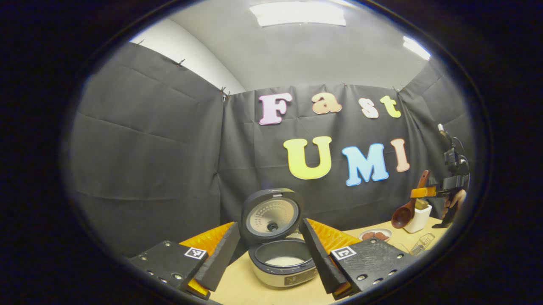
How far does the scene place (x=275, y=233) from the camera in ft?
1.56

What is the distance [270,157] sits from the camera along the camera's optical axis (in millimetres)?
1056

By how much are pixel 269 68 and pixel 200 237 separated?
347.6 cm

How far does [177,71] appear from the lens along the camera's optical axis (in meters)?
0.73

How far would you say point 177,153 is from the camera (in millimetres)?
747

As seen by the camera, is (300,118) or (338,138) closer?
(338,138)

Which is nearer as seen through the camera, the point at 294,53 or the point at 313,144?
the point at 313,144

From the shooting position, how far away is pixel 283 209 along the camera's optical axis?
0.49 m

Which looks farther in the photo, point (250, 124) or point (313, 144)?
point (250, 124)

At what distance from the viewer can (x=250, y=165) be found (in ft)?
3.52

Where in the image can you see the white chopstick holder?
[418, 218]

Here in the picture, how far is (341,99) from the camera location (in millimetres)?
1086

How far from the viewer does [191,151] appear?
86.3cm

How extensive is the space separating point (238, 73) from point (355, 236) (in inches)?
156.61

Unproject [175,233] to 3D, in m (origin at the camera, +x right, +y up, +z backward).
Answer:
(-0.584, -0.559, -0.530)

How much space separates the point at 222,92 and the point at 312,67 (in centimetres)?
228.3

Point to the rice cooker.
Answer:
(282, 264)

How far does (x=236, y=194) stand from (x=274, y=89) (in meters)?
1.25

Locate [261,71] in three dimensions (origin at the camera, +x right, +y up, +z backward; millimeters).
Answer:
(-224, 2266, -2741)
